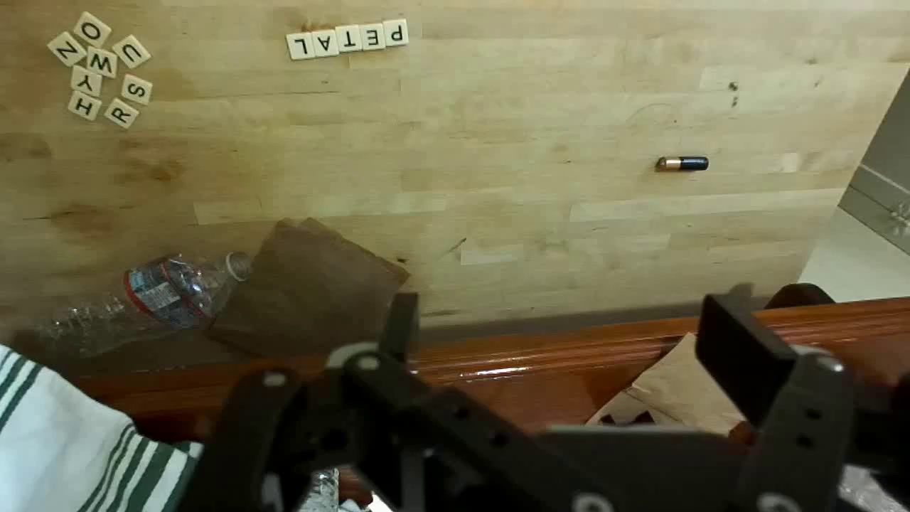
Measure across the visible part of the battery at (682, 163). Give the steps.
Real size ≈ 5.6 cm
Edge pixels: (655, 163), (709, 163)
Apparent size = 709 - 655 = 54 px
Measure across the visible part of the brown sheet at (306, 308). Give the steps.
Real size ≈ 13.6 cm
Edge pixels: (282, 354), (344, 237)
Apparent size = sqrt((344 - 282)^2 + (354 - 237)^2) = 132 px
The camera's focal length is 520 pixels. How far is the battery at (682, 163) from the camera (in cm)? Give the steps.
Distance from the camera = focal length * real size / apparent size = 520 * 5.6 / 54 = 53.9 cm
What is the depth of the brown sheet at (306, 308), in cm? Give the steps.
Distance from the camera = focal length * real size / apparent size = 520 * 13.6 / 132 = 53.6 cm
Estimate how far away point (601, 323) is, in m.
0.660
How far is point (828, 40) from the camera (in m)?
0.486
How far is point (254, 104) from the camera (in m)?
0.433
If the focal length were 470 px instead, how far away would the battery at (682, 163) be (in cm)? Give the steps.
Distance from the camera = focal length * real size / apparent size = 470 * 5.6 / 54 = 48.7 cm
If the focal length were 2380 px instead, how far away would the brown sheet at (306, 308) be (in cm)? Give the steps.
Distance from the camera = focal length * real size / apparent size = 2380 * 13.6 / 132 = 245.2 cm
